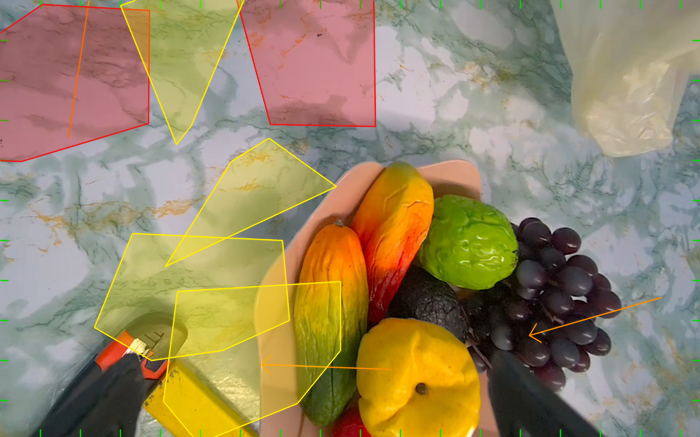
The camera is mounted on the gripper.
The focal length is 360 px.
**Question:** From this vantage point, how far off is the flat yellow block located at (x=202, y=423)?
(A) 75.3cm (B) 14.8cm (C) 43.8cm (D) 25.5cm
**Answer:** D

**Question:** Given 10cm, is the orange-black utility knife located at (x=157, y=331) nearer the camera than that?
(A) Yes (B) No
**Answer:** B

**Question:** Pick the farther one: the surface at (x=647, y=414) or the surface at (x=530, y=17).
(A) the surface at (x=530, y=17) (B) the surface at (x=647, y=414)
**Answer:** B

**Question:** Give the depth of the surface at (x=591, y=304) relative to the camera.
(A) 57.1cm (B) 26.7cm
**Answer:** B

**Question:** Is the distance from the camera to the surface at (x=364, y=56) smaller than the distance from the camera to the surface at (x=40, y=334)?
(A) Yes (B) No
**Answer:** B

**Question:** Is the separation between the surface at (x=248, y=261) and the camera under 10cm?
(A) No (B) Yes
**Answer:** A

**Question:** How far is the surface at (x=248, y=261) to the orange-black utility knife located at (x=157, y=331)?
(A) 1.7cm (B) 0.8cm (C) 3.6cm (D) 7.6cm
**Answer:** D

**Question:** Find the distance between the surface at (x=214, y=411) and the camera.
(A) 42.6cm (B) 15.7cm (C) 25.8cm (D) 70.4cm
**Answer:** C

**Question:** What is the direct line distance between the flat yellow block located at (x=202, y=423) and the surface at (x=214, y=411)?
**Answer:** 0.9cm.

